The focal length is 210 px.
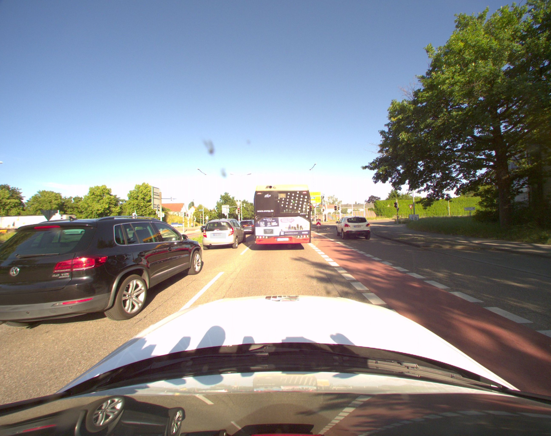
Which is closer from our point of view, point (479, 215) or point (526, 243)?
point (526, 243)

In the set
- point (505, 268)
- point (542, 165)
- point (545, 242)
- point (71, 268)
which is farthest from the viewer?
point (542, 165)

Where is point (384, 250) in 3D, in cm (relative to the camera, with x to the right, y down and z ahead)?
(473, 148, 929)

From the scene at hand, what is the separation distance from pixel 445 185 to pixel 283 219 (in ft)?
46.6

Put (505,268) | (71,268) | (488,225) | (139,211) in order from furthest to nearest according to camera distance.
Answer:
1. (139,211)
2. (488,225)
3. (505,268)
4. (71,268)

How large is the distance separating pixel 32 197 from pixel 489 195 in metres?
103

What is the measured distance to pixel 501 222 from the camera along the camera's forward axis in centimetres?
1143

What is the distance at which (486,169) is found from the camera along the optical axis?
49.1 feet

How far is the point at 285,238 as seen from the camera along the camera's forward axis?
30.3ft

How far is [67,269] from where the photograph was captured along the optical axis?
2.77 metres

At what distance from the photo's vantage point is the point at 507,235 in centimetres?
1036

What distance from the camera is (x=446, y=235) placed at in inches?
498

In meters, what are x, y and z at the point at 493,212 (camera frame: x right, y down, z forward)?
(14.90, -0.29, 14.32)

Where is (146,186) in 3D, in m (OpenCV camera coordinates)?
(-37.07, -8.26, 57.66)

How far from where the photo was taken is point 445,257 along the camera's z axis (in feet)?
25.0

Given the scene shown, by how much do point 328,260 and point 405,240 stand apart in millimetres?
7163

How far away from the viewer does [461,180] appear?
48.9ft

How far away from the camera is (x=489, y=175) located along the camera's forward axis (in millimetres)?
15314

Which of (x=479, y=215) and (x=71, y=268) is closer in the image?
(x=71, y=268)

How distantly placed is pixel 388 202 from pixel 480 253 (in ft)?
209

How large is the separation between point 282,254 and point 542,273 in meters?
7.33

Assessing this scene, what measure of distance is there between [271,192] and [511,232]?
1257 centimetres

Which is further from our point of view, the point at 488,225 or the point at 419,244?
the point at 488,225
